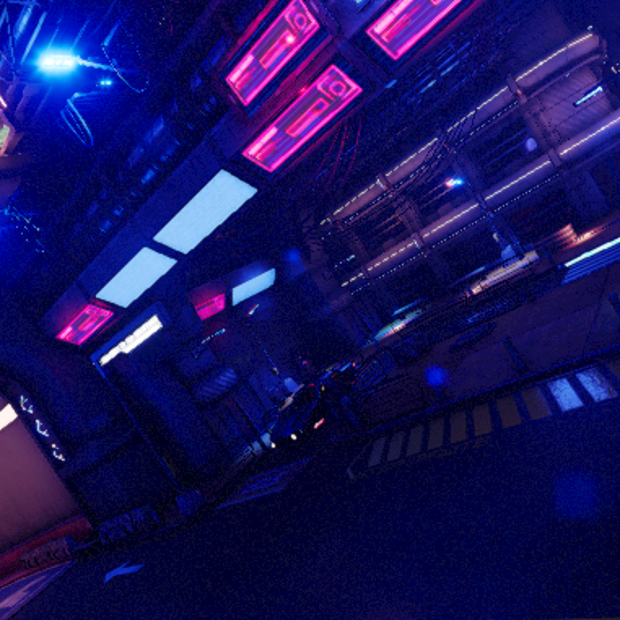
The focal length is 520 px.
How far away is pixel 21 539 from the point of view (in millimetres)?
33687

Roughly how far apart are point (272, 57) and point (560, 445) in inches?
433

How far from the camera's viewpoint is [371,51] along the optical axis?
12.3 meters

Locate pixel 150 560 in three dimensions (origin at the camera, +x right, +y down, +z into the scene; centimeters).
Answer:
(-552, 882, 1896)

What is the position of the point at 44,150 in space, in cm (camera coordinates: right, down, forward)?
(-773, -471, 1608)

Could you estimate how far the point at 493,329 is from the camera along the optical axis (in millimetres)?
19477

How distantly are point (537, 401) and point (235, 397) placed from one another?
1799 cm

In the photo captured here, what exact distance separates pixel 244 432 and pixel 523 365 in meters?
16.9

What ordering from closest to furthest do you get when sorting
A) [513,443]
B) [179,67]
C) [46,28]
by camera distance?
1. [513,443]
2. [179,67]
3. [46,28]

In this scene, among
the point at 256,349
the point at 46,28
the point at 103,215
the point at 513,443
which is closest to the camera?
the point at 513,443

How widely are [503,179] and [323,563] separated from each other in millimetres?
25635

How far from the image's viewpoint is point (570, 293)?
58.5 feet

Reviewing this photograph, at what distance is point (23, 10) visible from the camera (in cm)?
2487

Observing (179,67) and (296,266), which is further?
(296,266)

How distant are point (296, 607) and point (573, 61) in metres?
29.5

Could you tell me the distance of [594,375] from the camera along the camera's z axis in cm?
1144

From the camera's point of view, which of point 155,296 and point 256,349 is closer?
point 155,296

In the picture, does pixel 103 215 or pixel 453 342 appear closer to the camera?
pixel 103 215

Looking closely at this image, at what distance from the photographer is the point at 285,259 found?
3690 centimetres

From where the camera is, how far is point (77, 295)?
22.5 m

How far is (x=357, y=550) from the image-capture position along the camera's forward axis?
10.7 m

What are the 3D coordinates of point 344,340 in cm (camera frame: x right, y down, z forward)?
(249, 213, 3590)

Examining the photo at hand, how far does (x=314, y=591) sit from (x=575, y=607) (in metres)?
5.49
